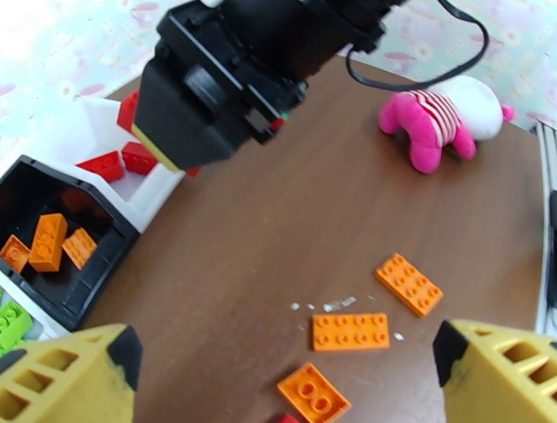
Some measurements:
I'd like the distance from the camera to pixel (x=266, y=291). Give it in mm.
Approx. 305 mm.

From the camera's point of view, which is nearer: pixel (x=434, y=55) or pixel (x=173, y=55)?
Pixel (x=173, y=55).

Kindly provide the distance between pixel (x=321, y=144) and pixel (x=389, y=55). Give it in mm.
Approx. 349 mm.

Out of pixel (x=389, y=55) and pixel (x=545, y=46), which is closer in?
Pixel (x=545, y=46).

Check whether the distance from the camera to pixel (x=466, y=39) is below 1200 mm.
Yep.

Depth of pixel (x=321, y=144) from the viewer, in mm?
Approx. 438 mm.

Pixel (x=173, y=55) is how far from pixel (x=434, y=55), in mm?
Approx. 618 mm.

